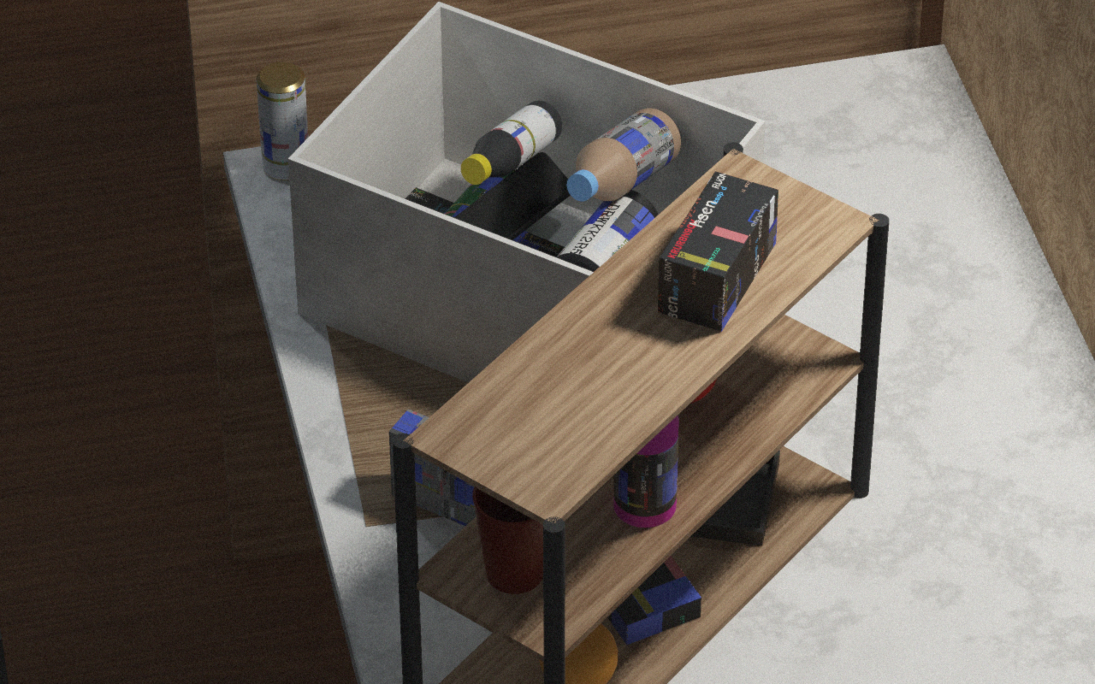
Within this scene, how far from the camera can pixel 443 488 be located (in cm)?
401.4

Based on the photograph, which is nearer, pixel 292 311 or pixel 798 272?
pixel 798 272

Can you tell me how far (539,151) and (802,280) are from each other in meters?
0.581

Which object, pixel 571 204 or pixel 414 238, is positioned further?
pixel 571 204

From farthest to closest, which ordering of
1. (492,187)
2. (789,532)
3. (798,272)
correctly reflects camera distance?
(492,187) > (789,532) > (798,272)

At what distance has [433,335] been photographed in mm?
4169

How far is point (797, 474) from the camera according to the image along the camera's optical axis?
4.077 metres

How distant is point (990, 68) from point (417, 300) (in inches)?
28.94

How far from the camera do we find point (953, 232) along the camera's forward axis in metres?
4.359

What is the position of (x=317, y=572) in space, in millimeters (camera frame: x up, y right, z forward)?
(-297, -296, 5116)

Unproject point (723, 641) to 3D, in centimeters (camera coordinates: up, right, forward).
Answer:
(-29.6, 17.4, 392.1)

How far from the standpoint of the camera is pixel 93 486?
5230 millimetres

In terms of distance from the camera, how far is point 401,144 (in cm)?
433.1

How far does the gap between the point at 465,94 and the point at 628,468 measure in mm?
766

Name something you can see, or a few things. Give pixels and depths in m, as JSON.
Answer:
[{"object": "box", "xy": [657, 604], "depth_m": 3.906}, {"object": "bottle", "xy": [512, 143], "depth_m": 4.196}]

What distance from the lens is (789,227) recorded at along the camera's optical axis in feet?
12.487

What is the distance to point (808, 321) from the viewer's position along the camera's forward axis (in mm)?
4255

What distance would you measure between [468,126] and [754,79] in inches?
14.43
